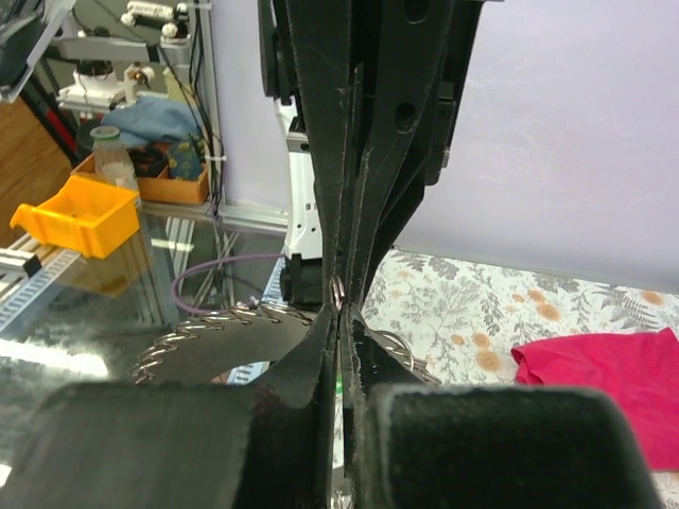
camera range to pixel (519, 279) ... 78.9 centimeters.
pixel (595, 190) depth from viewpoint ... 76.9 centimeters.
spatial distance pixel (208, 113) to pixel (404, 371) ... 78.3 centimeters.
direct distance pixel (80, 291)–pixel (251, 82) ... 45.4 centimeters.
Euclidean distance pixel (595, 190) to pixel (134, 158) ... 91.3 centimeters.
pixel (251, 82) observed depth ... 73.4 centimeters.
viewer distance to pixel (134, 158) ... 85.5 centimeters.
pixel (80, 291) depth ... 65.7 centimeters.
